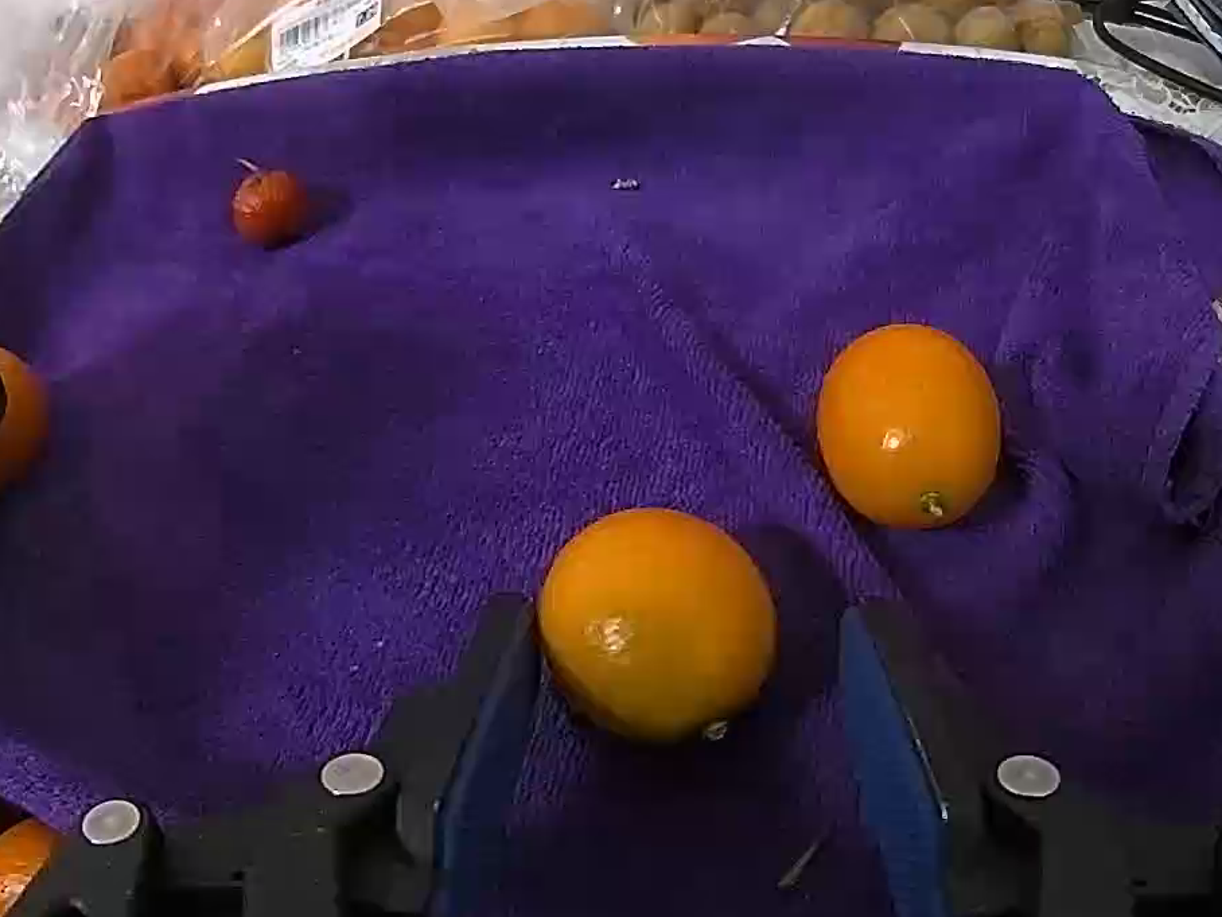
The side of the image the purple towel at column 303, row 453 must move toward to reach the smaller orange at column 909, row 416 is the right.
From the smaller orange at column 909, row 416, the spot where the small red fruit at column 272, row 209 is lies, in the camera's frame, 0.15 m to the left, 0.06 m up and 0.08 m forward.
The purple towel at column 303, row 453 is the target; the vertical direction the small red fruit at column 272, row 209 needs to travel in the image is down.
